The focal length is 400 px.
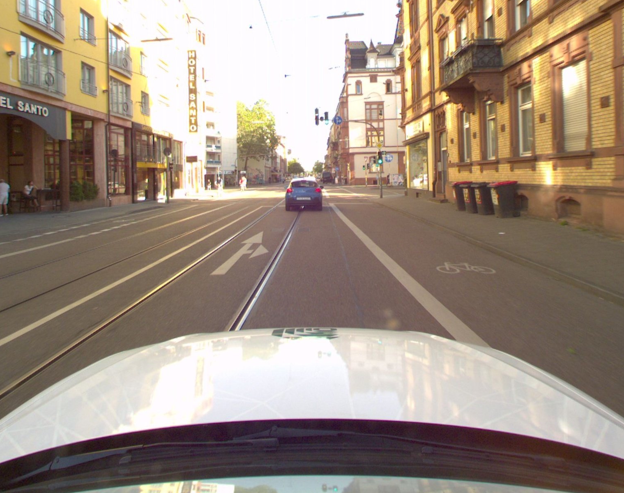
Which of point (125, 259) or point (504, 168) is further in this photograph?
point (504, 168)

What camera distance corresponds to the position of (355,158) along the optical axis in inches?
2306

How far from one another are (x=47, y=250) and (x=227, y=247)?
4.24 m

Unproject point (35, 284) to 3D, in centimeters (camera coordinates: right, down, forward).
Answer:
(-431, 55, 625)

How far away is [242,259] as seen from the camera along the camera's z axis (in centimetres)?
754

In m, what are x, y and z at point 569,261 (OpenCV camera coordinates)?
(4.11, 0.20, 6.65)

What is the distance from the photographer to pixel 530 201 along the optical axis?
1140 cm

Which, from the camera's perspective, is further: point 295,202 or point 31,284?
point 295,202

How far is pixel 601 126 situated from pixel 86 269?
422 inches

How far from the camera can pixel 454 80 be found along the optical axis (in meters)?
13.3

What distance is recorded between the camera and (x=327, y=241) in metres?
9.38

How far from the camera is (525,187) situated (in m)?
11.6

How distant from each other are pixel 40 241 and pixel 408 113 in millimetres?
20417

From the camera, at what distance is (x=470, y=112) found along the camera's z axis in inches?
592

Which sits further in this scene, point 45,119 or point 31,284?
point 45,119

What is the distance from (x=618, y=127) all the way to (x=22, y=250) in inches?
518

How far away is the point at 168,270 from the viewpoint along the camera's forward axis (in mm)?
6802

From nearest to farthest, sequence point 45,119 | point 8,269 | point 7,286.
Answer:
point 7,286
point 8,269
point 45,119

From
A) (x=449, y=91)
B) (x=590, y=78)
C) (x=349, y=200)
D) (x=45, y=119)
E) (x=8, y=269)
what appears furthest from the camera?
(x=349, y=200)

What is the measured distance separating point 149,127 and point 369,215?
19.2m

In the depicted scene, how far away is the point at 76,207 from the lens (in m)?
19.4

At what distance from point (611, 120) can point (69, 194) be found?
21.2 meters

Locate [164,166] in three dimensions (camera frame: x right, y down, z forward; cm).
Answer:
(-1115, -597, 2905)
